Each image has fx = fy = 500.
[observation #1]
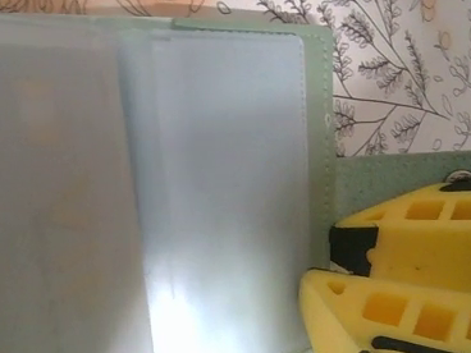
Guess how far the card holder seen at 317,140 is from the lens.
approximately 161 millimetres

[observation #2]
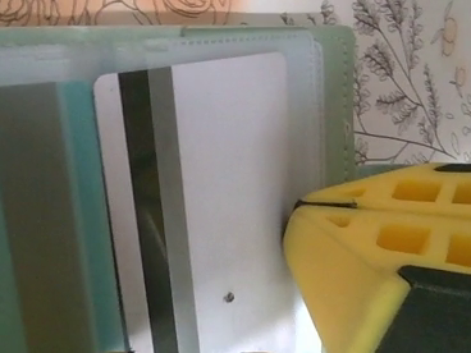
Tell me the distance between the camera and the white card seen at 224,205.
approximately 116 millimetres

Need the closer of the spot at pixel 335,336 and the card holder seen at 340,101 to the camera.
the spot at pixel 335,336

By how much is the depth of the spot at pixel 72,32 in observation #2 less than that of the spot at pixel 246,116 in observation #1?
48 millimetres

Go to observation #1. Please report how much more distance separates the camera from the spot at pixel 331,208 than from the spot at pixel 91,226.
approximately 72 millimetres

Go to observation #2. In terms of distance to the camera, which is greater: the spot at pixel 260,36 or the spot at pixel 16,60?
the spot at pixel 260,36

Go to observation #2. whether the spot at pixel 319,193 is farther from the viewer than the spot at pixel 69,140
yes

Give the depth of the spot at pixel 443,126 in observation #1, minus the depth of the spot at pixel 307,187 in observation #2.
76 millimetres

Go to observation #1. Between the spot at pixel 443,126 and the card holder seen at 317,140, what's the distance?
approximately 81 millimetres

